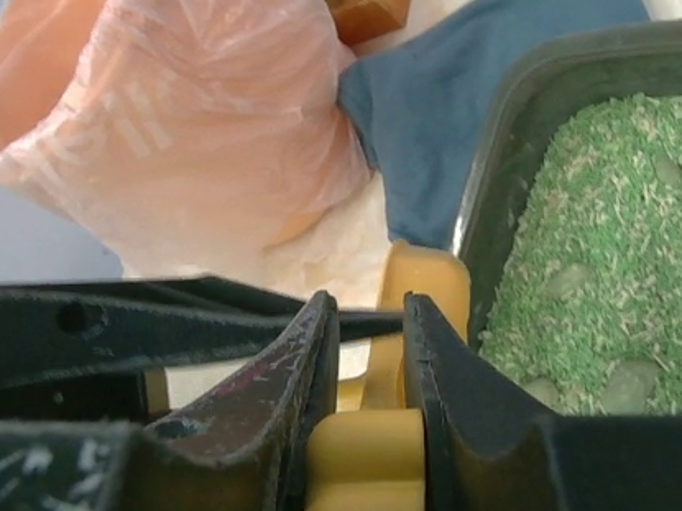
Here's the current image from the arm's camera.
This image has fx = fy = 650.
**Looking at this photo, what's the depth of point column 91, row 181 (centimeters)? Just the number.**
42.2

**From where this photo was taken, how far away is the round pink lined bucket @ column 148, row 64 (centimeters)? Just the number.**
40.0

**What's the depth of point column 364, row 472 in this frame (centimeters)? Just the number.**
8.8

**quick q: point column 206, row 50 under 54 cm from the cam?**
yes

**Could you estimate how far point column 122, row 101 is from the camera (centimeters)? Just the number.**
39.9

**How far would I have to move to get from point column 9, row 155 to the round pink lined bucket @ column 148, row 64 in a straight line (centimeters)? Just the number.**
10.9

**How far is point column 364, row 472 located from point column 206, row 50 (centimeters)? Just the number.**
37.8

**Distance of point column 9, row 155 from the lens (centimeters)? Just the number.**
42.1

